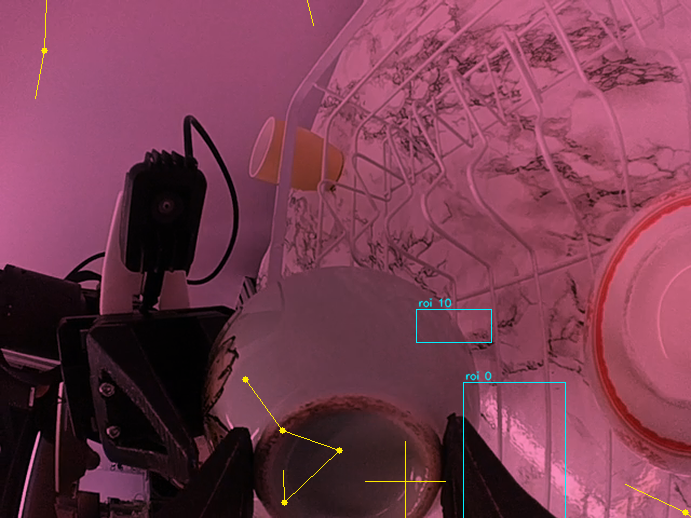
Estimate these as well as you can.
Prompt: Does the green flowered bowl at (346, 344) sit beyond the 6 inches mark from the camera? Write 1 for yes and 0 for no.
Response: 0

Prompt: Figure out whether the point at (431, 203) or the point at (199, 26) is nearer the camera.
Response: The point at (431, 203).

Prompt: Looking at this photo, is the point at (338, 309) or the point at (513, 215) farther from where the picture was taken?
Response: The point at (513, 215).

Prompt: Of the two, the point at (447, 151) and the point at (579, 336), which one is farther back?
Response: The point at (447, 151).

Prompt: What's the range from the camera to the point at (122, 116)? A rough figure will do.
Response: 22 inches.

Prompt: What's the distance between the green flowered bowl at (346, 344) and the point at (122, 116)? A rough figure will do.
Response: 25 inches.

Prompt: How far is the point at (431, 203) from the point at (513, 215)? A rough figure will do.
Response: 3 inches.

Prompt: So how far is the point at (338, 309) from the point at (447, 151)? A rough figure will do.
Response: 9 inches.

